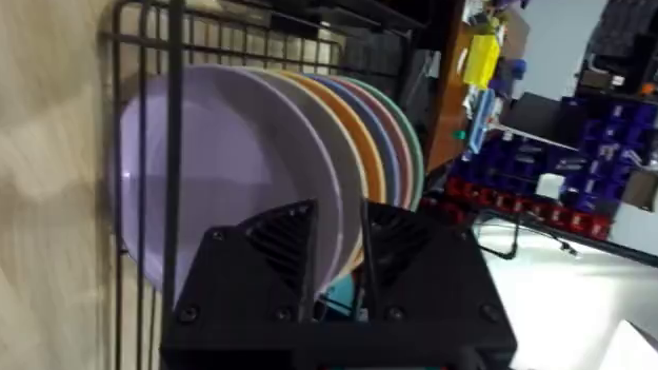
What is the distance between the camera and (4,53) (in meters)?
0.21

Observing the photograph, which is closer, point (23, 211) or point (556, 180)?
point (23, 211)

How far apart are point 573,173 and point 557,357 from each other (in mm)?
2281

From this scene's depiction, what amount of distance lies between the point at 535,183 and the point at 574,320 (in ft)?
7.62

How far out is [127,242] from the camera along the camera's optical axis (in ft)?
0.89

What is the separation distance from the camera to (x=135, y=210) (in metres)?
0.27

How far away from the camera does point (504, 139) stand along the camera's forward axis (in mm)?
4609

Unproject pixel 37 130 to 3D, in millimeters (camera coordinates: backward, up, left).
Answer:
(-233, 33, 175)

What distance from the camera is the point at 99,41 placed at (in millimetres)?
247

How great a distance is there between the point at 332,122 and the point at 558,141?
291.7 centimetres

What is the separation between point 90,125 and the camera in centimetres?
25.7

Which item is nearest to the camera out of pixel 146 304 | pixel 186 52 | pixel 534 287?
pixel 186 52

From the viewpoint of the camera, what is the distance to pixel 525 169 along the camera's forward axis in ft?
14.85

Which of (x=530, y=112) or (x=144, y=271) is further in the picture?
(x=530, y=112)

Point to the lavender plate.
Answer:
(221, 176)

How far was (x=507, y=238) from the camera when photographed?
2.70m

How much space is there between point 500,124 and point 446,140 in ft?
4.39

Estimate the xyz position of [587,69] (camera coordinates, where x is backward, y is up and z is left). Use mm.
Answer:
(-3643, 1117, -2492)
